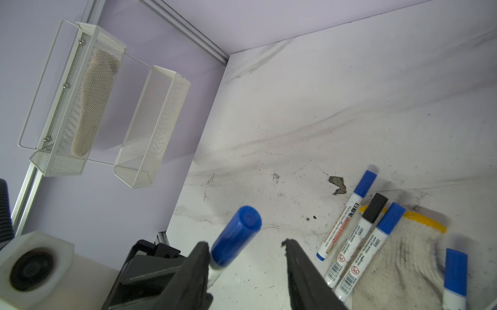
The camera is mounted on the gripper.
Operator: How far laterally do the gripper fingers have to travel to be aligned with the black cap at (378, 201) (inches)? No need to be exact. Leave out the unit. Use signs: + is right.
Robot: 6
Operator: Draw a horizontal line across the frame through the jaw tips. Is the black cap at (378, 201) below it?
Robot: no
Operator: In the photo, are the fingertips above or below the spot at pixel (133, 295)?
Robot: above
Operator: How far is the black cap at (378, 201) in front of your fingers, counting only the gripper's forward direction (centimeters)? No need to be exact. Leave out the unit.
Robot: 10
